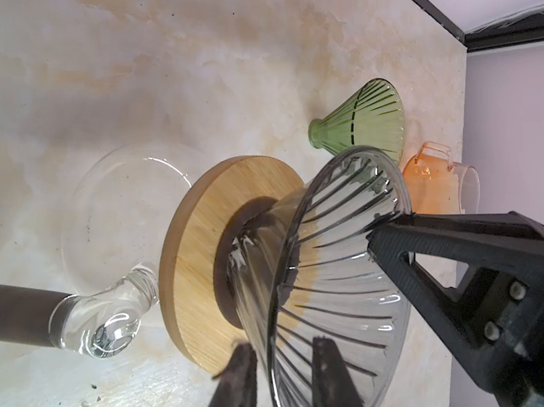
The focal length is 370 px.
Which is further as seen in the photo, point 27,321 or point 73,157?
point 73,157

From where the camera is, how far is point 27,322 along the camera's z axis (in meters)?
0.164

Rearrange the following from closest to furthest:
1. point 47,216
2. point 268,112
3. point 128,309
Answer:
point 128,309
point 47,216
point 268,112

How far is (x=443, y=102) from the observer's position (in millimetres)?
631

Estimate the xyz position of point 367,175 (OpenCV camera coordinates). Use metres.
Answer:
(0.044, -0.013, 0.168)

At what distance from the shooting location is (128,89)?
0.254 m

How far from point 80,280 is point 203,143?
126 millimetres

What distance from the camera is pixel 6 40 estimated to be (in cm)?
20.4

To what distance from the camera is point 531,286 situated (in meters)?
0.157

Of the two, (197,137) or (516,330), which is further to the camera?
(197,137)

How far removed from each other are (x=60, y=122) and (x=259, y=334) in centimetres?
18.4

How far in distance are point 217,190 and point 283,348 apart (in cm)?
7.4

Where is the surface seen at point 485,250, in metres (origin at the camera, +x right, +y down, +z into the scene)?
(0.094, 0.018, 0.162)

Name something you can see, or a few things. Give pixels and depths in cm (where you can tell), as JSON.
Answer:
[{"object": "orange glass cup", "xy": [440, 184]}, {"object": "wooden collar", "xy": [205, 264], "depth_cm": 16.7}, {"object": "green dripper", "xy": [362, 121]}]

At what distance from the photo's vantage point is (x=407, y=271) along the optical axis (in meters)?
0.180

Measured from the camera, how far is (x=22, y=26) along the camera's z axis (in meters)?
0.208

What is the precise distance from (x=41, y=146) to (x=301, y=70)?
247mm

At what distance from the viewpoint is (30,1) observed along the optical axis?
20.8 centimetres
